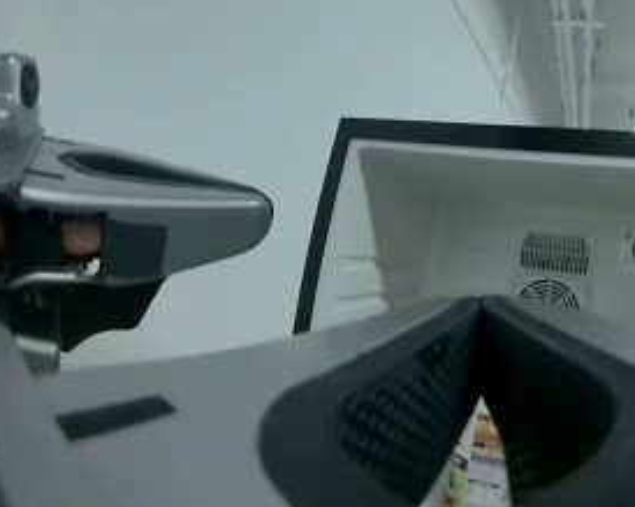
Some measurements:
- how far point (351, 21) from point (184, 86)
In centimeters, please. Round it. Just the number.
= 56
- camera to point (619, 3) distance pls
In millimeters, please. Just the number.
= 1996
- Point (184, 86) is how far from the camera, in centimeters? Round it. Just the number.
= 65
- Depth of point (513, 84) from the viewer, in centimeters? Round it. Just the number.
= 260
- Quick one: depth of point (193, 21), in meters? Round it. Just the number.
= 0.61
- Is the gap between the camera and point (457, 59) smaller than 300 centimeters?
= yes
